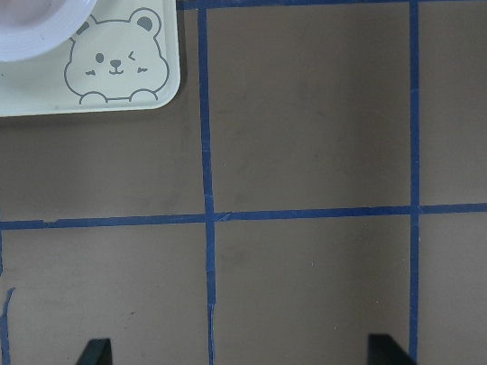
[request] Which way, and how far, should the hand shift sideways to be centered on the tray at column 118, row 64? Reply in plain English.
[reply] Should be 10.9 centimeters left.
[request] Move the end effector until it points at the round plate at column 18, row 22 — how far in each direction, sideways and vertical? Reply in plain English.
[reply] Move 21.7 centimeters left and 21.1 centimeters up to align with the round plate at column 18, row 22.
[request] In the direction the gripper is pointing, how far off is the round plate at column 18, row 22? Reply in plain English.
[reply] 32.1 centimeters in the pointing direction.
[request] Please report the distance between the lens and the tray at column 118, row 64. Reply in plain English.
[reply] I'd say 46.3 centimeters.
